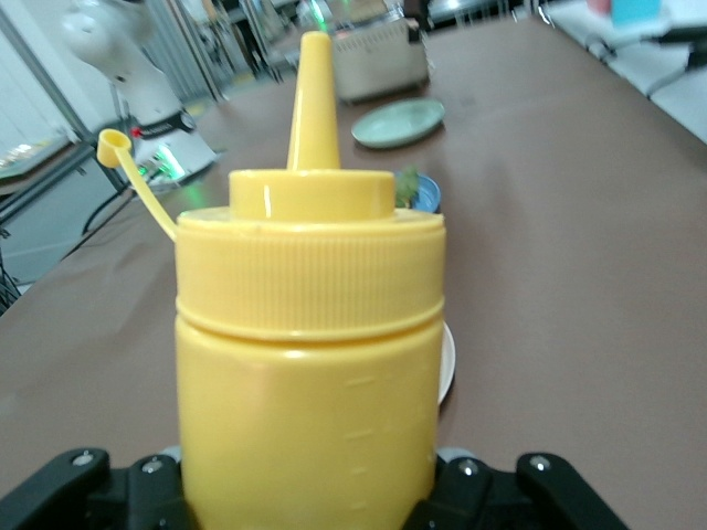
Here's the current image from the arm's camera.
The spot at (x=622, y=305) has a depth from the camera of 42 cm.
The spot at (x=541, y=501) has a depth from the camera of 9 cm.
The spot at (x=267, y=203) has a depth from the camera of 8 cm.
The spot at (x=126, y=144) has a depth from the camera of 15 cm.
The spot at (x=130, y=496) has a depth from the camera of 10 cm.
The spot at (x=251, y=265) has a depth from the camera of 8 cm.
